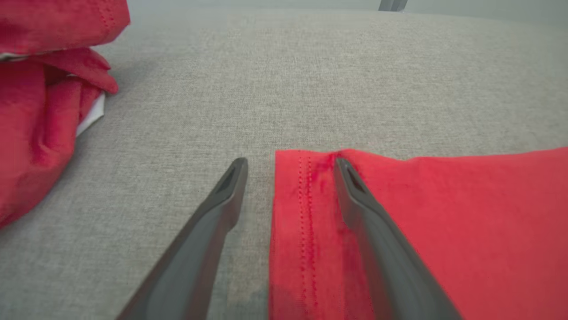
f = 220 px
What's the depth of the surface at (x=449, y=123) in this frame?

13.2 cm

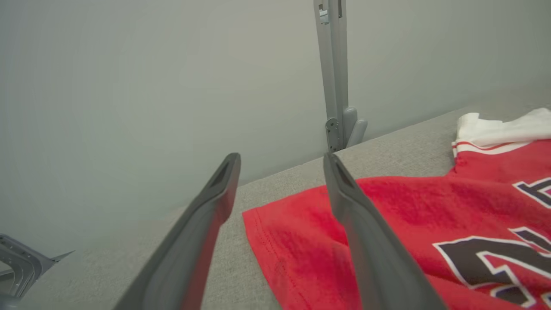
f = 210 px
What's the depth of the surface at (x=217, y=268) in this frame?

17.6 cm

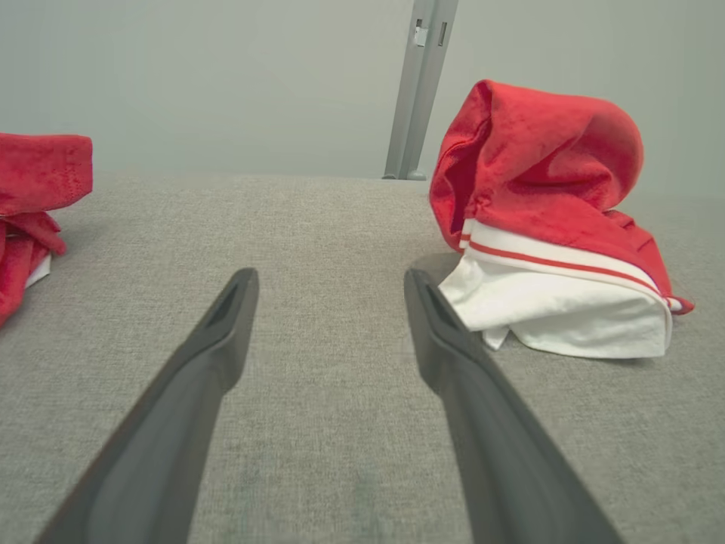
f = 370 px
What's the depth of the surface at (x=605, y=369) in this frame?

22.4 cm

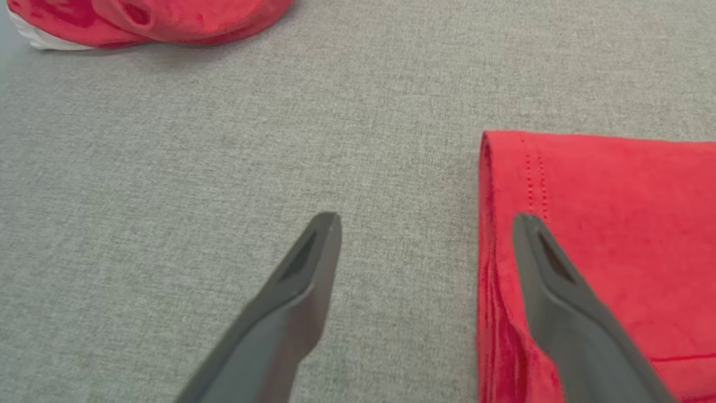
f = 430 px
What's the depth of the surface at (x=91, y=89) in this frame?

22.8 cm

